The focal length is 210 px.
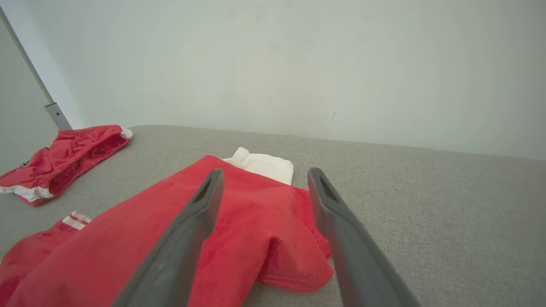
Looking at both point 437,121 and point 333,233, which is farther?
point 437,121

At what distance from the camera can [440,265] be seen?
0.604ft

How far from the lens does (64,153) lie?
372mm

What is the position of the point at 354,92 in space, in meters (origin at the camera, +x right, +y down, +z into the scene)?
(0.192, -0.189, 0.506)

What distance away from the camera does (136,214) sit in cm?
21.6

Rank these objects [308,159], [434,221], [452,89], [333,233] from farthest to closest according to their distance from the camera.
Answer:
[452,89]
[308,159]
[434,221]
[333,233]

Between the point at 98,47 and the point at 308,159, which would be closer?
the point at 308,159

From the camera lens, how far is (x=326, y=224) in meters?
0.084

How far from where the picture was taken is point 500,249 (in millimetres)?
191

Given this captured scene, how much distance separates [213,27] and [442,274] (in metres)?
0.660

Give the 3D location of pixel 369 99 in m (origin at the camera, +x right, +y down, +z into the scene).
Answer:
(0.226, -0.171, 0.503)

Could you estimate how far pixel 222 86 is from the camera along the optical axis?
61.6 centimetres

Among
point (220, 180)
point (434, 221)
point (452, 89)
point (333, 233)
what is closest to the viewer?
point (333, 233)

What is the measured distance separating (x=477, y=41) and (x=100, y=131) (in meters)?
0.795

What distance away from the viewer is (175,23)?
0.561 meters

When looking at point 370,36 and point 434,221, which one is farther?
point 370,36

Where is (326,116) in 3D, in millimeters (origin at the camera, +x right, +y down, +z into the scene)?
(137, -143, 560)

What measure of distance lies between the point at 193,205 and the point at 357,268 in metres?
0.065

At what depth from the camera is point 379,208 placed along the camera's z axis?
0.244m

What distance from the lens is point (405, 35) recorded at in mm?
416

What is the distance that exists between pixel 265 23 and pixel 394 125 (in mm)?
399

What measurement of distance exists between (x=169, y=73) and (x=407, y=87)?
0.671 m

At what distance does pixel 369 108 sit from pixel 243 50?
0.354 metres
